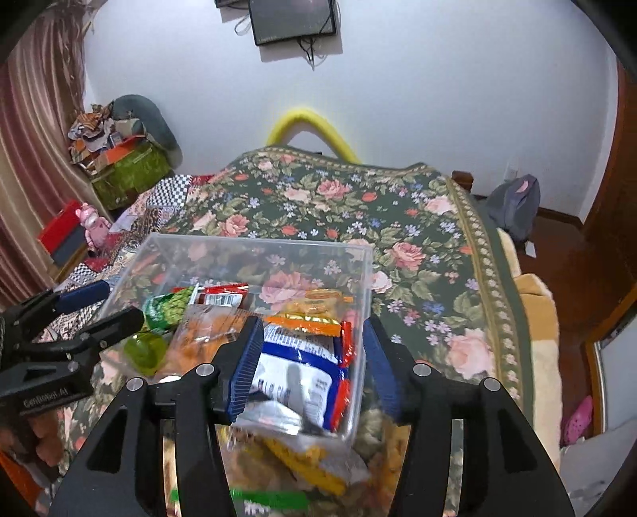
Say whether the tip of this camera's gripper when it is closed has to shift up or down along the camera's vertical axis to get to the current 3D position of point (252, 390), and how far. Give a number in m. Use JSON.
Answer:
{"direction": "down", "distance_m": 0.054}

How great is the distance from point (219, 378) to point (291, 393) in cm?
9.2

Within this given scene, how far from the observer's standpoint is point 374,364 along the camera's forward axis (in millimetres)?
93

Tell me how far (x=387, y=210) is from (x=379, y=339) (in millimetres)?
349

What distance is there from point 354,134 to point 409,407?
52.57 inches

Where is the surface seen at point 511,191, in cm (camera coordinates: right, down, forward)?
(103.8, -37.9, 92.2)

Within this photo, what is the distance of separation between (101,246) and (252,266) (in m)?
0.961

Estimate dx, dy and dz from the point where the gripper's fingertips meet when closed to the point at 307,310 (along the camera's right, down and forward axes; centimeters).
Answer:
(-0.4, -0.3, 4.5)

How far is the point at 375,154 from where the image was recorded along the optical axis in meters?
1.222

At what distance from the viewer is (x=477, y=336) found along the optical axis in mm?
206

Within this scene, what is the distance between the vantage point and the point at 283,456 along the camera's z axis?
0.375 feet

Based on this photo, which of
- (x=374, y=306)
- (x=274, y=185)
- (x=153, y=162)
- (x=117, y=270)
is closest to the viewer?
(x=374, y=306)

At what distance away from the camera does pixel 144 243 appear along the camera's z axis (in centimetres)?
23.9

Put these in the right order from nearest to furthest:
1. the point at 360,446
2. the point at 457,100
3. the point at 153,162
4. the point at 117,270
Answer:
the point at 360,446 → the point at 117,270 → the point at 457,100 → the point at 153,162

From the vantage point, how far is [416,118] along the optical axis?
1012 millimetres

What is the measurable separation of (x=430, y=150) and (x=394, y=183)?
0.949 m

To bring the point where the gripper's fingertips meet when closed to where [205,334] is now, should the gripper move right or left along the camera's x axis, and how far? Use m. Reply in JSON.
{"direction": "left", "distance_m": 0.079}

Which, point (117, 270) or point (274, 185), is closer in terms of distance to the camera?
point (274, 185)

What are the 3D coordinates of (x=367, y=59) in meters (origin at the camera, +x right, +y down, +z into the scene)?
(0.264, -0.970, 0.840)

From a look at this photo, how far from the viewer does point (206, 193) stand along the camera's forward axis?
1.564 ft

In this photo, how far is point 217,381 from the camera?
0.072m

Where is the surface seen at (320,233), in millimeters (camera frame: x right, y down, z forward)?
(13, -44, 358)

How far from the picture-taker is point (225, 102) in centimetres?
110.9

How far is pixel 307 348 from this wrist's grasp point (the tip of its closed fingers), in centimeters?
4.8

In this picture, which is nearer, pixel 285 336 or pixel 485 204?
pixel 285 336

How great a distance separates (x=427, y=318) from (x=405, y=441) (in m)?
0.137
